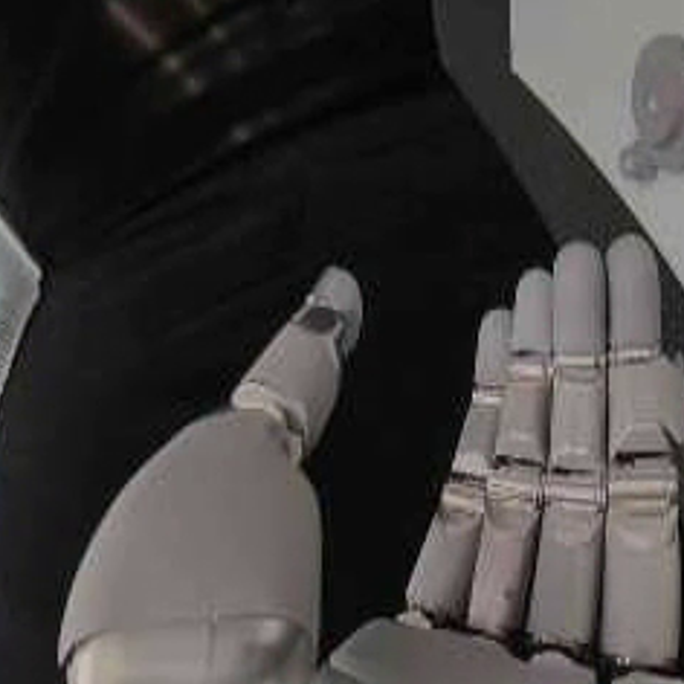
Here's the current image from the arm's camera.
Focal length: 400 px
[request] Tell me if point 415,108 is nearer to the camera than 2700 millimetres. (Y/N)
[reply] Y.
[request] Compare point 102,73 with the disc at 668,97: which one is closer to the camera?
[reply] The disc at 668,97, I think.
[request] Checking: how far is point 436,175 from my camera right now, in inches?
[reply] 47.2 inches or so.
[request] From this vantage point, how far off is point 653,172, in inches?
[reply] Roughly 7.4 inches.
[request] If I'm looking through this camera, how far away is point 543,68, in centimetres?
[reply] It's about 30.8 centimetres away.
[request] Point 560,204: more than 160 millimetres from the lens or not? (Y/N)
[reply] Y.
